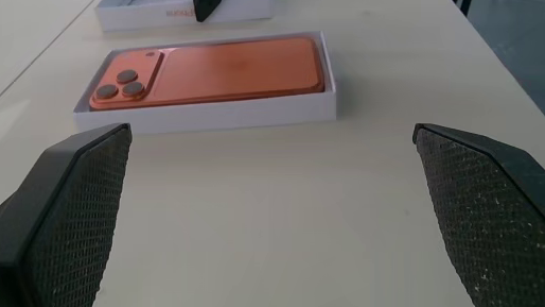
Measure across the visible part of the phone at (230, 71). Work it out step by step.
Actual span ≈ 15.5 cm
Edge pixels: (99, 82), (321, 64)
Span in pixels = √((321 − 99)² + (82 − 64)²) = 223 px
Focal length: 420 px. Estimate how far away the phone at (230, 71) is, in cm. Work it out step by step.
Distance from the camera = focal length × actual span ÷ span in pixels = 420 × 15.5 ÷ 223 = 29.2 cm
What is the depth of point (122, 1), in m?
0.48
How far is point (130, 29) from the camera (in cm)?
43.0
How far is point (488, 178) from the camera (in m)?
0.07
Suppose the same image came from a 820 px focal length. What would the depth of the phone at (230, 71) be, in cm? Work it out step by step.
Distance from the camera = focal length × actual span ÷ span in pixels = 820 × 15.5 ÷ 223 = 57.0 cm
